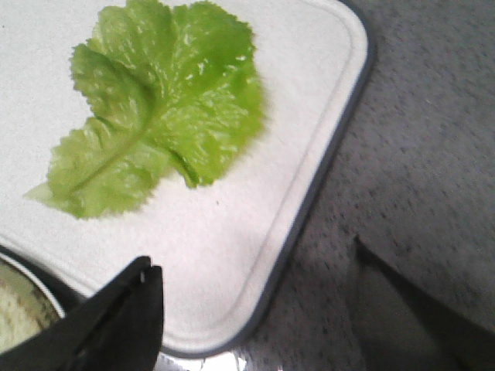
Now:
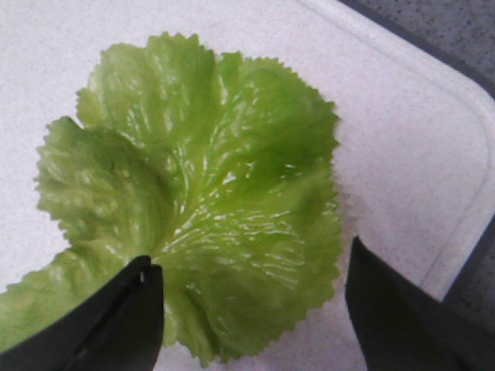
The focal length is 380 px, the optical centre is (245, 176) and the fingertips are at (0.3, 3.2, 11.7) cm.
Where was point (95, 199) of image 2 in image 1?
[106, 84]
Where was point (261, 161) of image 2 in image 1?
[207, 62]
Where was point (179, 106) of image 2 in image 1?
[151, 36]
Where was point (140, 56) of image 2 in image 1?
[122, 10]
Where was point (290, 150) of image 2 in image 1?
[224, 53]
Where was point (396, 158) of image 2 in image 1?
[294, 51]
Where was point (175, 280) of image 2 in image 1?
[162, 141]
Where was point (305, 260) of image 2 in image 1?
[241, 114]
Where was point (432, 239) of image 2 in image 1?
[322, 95]
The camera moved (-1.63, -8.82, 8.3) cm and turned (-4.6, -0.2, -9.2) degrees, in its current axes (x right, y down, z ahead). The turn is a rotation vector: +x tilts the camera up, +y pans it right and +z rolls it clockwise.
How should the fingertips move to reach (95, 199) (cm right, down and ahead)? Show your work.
Same point in image 1: (106, 84)
Lens distortion: small
Corrected for the turn = (106, 84) rotated by (4.6, 0.2, 9.2) degrees = (123, 30)
Parallax in y = 30 - 199 = -169 px
Pixels from centre = 30 - 176 = -146 px
Depth = (focal length × move down - pixels from centre × move ahead) / parallax = (380 × (-8.82) - (-146) × 8.3) / (-169) = (-3351.6 - (-1211.8)) / (-169) = -2139.8 / (-169) = 12.7 cm
Right of the camera = (x - centre x) × depth / focal length = (95 - 245) × 12.7 / 380 = -5.0 cm
Down from the camera = (y - centre y) × depth / focal length = (199 - 176) × 12.7 / 380 = 0.8 cm
Offset = (right, down, depth) - fingertips = (-5.0, 0.8, 12.7) - (0.3, 3.2, 11.7) = (-5.3, -2.4, 1.0) cm
Would the fingertips close on that exact spot? no
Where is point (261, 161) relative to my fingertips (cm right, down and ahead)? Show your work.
Same point in image 1: (207, 62)
Lens distortion: small
Corrected for the turn = (207, 62) rotated by (4.6, 0.2, 9.2) degrees = (229, 23)
Parallax in y = 23 - 161 = -138 px
Pixels from centre = 23 - 176 = -153 px
Depth = (focal length × move down - pixels from centre × move ahead) / parallax = (380 × (-8.82) - (-153) × 8.3) / (-138) = (-3351.6 - (-1269.9)) / (-138) = -2081.7 / (-138) = 15.1 cm
Right of the camera = (x - centre x) × depth / focal length = (261 - 245) × 15.1 / 380 = 0.6 cm
Down from the camera = (y - centre y) × depth / focal length = (161 - 176) × 15.1 / 380 = -0.6 cm
Offset = (right, down, depth) - fingertips = (0.6, -0.6, 15.1) - (0.3, 3.2, 11.7) = (0.3, -3.8, 3.4) cm
Would the fingertips close on that exact spot? no
